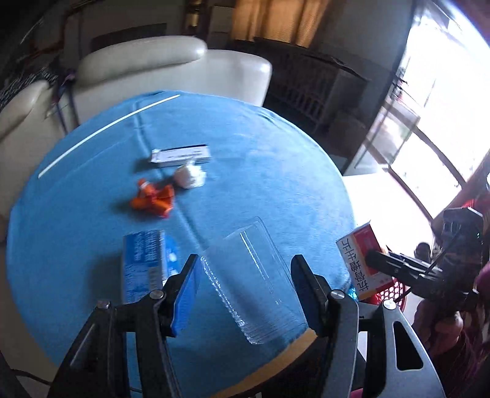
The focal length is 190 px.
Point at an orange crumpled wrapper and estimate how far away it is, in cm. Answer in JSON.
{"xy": [153, 199], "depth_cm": 25.5}
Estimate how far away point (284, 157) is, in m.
0.42
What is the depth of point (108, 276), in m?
0.19
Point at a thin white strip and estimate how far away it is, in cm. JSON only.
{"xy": [107, 126], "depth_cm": 40.7}
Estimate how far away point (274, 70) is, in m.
1.85
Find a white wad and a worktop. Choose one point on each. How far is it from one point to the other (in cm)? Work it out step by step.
White wad: pixel (189, 177), depth ≈ 27.8 cm
Worktop: pixel (276, 171), depth ≈ 37.8 cm
Offset in the image plane ≈ 15.2 cm
Depth offset = 37.8 - 27.8 = 10.0 cm
Straight-line distance = sqrt(offset in the image plane^2 + depth offset^2) = sqrt(15.2^2 + 10.0^2) = 18.2 cm
